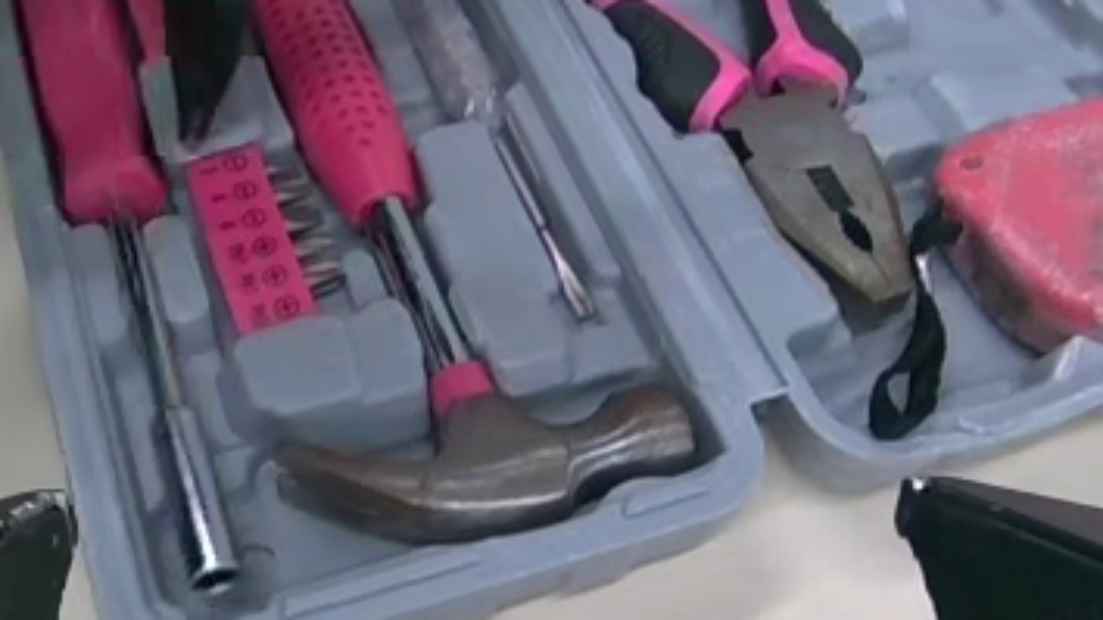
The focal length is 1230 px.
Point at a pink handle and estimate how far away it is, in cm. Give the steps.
Pixel: (319, 60)
Opposite edges: (276, 74), (366, 40)
Size in the image = √((366 − 276)² + (74 − 40)²) = 96 px
Actual size ≈ 2.2 cm
Depth = focal length × actual size / size in the image = 1230 × 2.2 / 96 = 28.2 cm
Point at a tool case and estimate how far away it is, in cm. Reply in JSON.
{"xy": [992, 7], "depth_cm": 28.5}
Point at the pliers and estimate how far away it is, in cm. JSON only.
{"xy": [817, 179], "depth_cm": 25.5}
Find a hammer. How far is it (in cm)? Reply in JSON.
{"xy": [506, 475], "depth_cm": 22.0}
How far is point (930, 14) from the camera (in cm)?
28.5
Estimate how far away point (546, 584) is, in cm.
21.9
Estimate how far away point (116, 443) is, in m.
0.230
